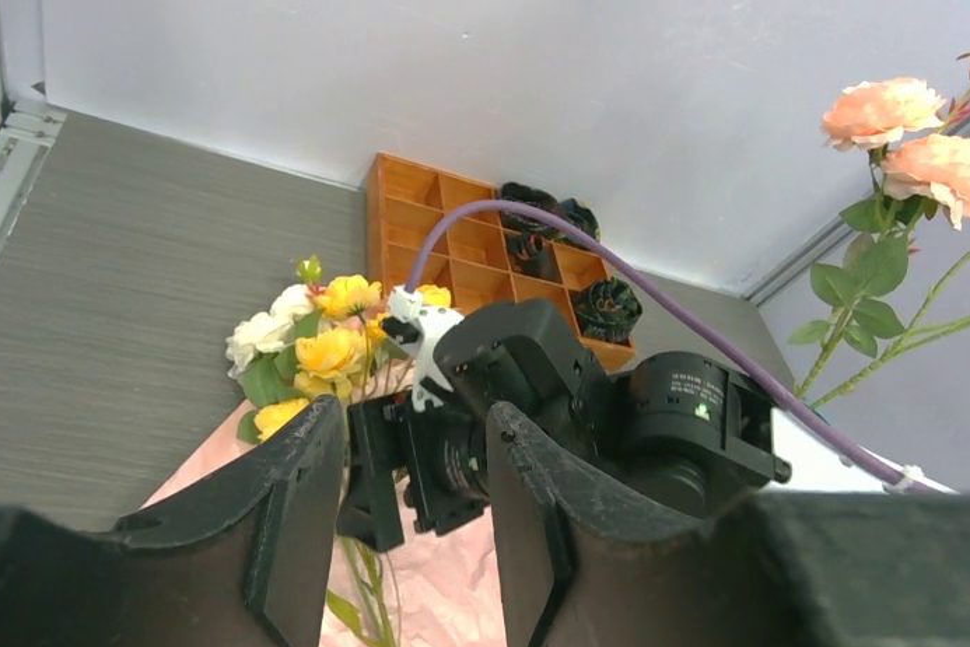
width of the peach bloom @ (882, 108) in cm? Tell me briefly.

Probably around 5 cm.

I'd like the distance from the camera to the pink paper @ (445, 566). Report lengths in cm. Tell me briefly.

54 cm.

